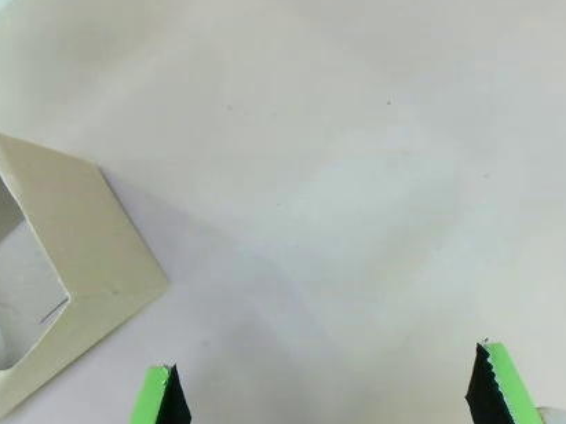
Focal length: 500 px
<question>depth from camera for the carrier located at (11, 271)
Reply in plain English.</question>
<answer>The camera is 268 mm from the carrier located at (11, 271).</answer>
<question>So is the spot at pixel (205, 306) further from the camera than 100 mm, would you say? True or false?</question>
<answer>True.</answer>
<question>How far from the camera would you say the spot at pixel (565, 176) is? Reply in plain English.</question>
<answer>The depth is 224 mm.</answer>
<question>Compute the depth of the spot at pixel (504, 328) in camera coordinates. Reply in plain English.</question>
<answer>It's about 220 mm away.</answer>
<question>What's the depth of the spot at pixel (234, 28) in this frame? Reply in plain English.</question>
<answer>Approximately 262 mm.</answer>
<question>Give me the direct distance from the spot at pixel (565, 176) to the spot at pixel (259, 181). Reply in plain English.</question>
<answer>155 mm</answer>
<question>The spot at pixel (77, 26) — depth? Reply in plain English.</question>
<answer>I'd estimate 281 mm.</answer>
<question>I want to know how far the spot at pixel (141, 346) is from the camera. Reply in plain English.</question>
<answer>Its depth is about 249 mm.</answer>
